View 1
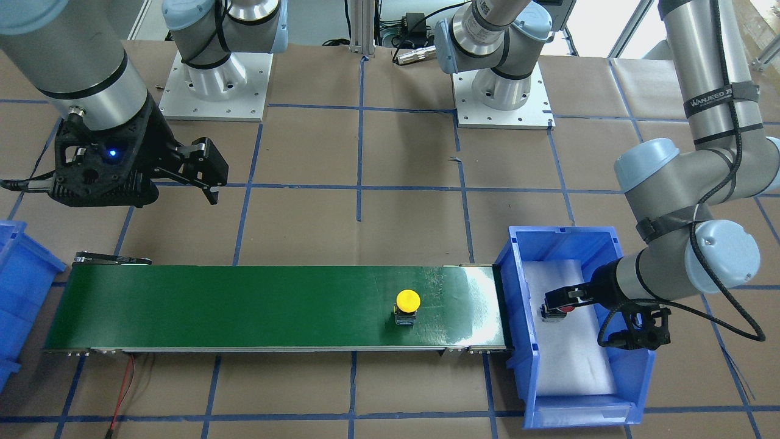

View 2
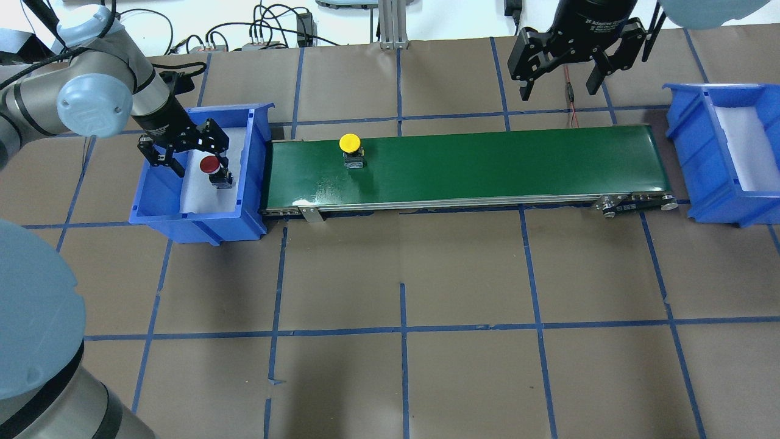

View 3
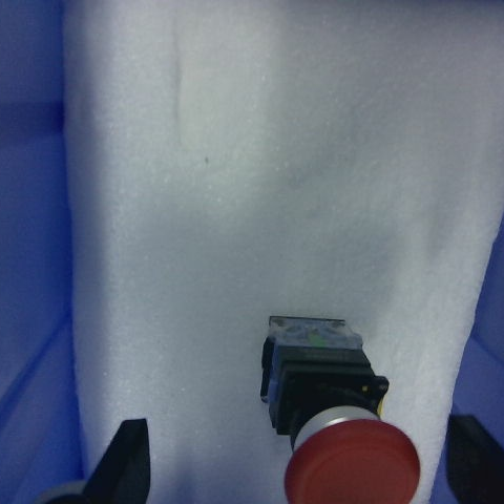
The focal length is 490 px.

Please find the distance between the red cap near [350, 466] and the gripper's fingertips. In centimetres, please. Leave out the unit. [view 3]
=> 3.3
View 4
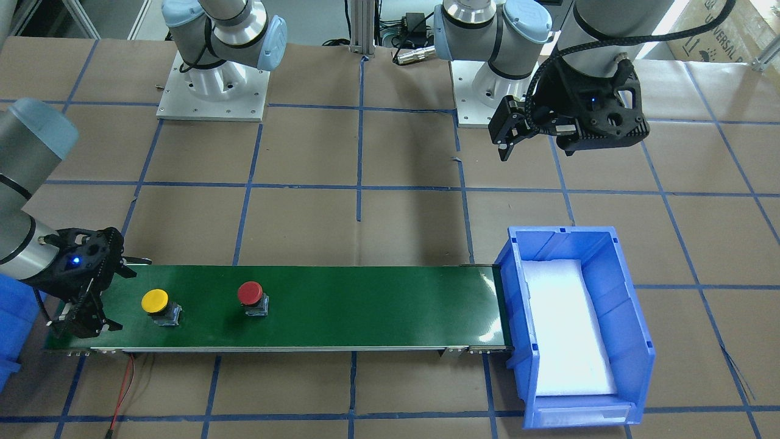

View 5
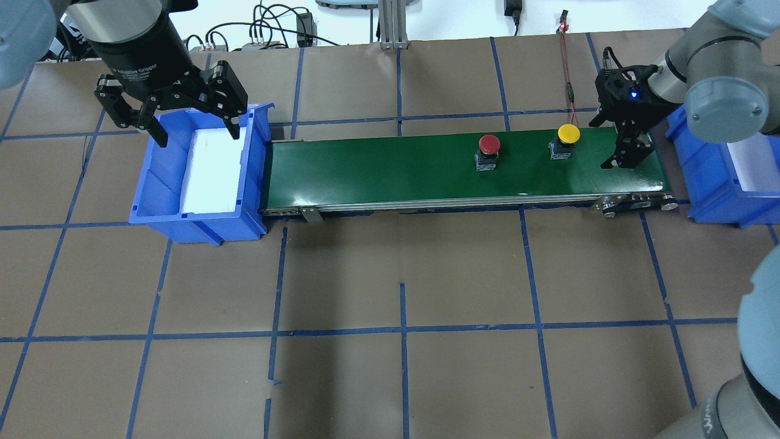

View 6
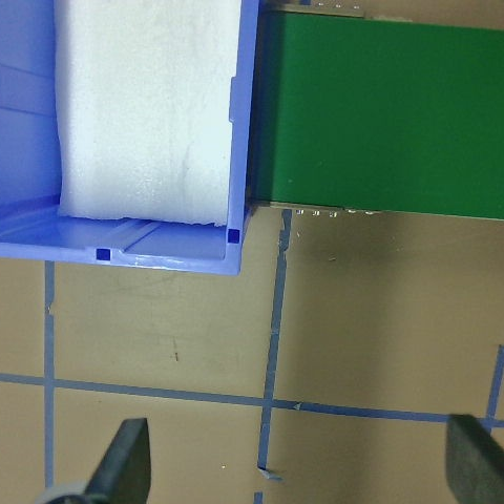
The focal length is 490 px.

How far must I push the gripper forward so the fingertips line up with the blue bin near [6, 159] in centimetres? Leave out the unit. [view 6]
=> 23.0
